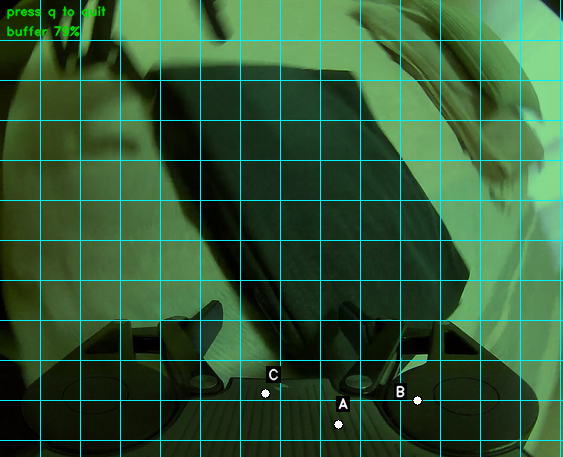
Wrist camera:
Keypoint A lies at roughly 0.045 meters from the camera.
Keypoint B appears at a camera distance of 0.048 meters.
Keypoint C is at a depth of 0.056 meters.
